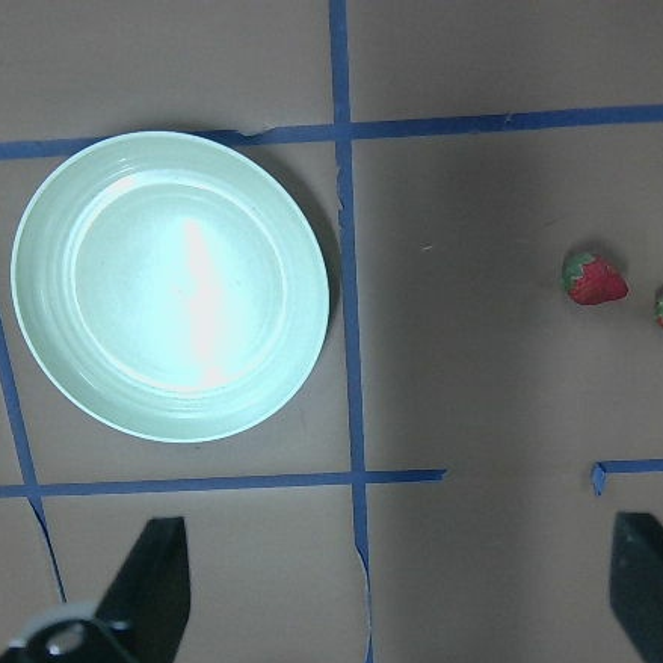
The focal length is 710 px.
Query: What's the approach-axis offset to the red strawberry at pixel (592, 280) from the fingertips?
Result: 11.1 inches
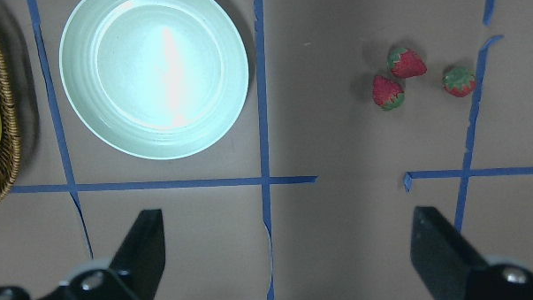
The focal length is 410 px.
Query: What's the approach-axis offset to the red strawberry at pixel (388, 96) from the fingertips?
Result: 11.1 inches
